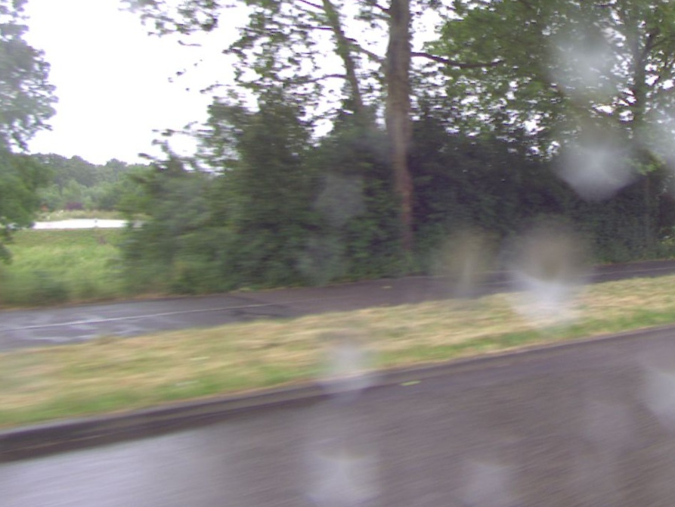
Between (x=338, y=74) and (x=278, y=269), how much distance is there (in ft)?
18.4

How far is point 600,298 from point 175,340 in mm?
6923

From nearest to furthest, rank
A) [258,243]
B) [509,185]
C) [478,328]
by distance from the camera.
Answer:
[478,328] < [258,243] < [509,185]

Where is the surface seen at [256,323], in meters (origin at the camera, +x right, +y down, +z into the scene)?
(-0.99, 0.85, 9.81)

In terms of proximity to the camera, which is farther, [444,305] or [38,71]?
[38,71]

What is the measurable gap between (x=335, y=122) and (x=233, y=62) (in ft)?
16.0

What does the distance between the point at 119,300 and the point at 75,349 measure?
13.6 feet

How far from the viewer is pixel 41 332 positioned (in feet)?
31.3

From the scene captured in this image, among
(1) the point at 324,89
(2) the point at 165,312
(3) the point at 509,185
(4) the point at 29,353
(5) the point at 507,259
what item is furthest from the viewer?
(1) the point at 324,89

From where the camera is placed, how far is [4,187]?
38261 mm

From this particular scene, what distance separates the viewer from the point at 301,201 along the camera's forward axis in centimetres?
1559

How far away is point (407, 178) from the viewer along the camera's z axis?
16783 millimetres

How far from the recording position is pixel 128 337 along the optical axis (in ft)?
30.0

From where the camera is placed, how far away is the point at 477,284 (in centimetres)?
1497

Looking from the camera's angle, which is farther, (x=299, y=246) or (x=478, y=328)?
(x=299, y=246)

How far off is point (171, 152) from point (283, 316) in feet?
36.1

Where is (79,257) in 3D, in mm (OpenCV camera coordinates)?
(-3923, 44, 12336)

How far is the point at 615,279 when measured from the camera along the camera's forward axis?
15.7 meters

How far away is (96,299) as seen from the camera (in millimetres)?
12295

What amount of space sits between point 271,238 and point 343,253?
157cm

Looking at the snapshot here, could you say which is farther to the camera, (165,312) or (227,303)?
(227,303)

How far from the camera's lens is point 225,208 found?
15.8 meters

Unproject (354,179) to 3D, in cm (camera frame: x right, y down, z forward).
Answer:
(40, -154, 1633)
